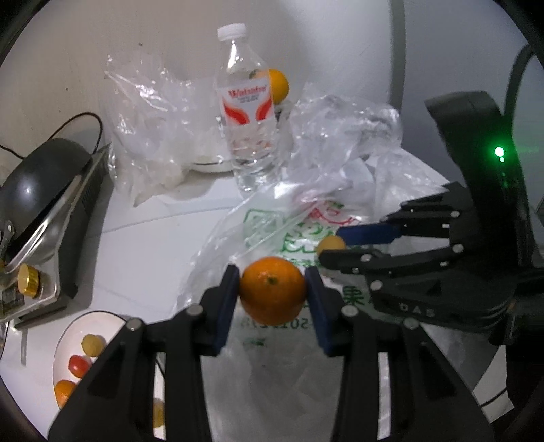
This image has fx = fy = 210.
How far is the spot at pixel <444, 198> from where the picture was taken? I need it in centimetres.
Around 12.5 centimetres
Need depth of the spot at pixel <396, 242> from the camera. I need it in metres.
Around 0.200 metres
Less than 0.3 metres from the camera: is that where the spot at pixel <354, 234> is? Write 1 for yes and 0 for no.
1
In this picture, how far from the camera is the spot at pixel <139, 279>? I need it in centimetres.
Around 20.7 centimetres
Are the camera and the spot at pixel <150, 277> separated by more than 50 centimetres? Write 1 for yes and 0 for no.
0
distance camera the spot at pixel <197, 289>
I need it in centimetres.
Around 14.5 centimetres
